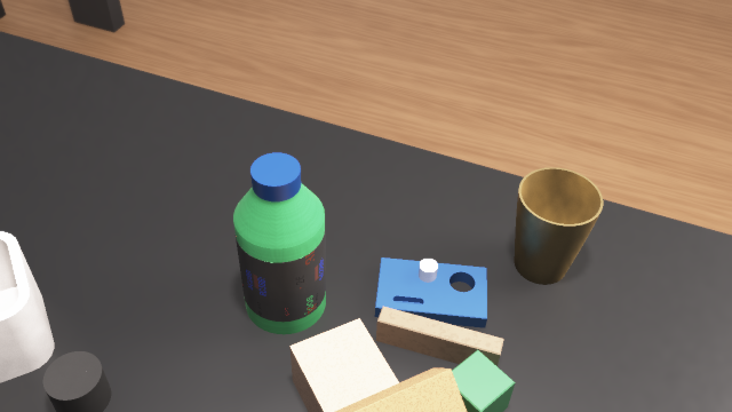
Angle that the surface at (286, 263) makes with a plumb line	0°
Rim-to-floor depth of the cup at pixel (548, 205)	6.9 cm
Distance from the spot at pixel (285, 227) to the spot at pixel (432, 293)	13.6 cm
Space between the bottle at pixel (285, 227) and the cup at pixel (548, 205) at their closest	13.8 cm
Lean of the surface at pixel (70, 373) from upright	90°
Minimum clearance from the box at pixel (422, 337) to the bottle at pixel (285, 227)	4.3 cm
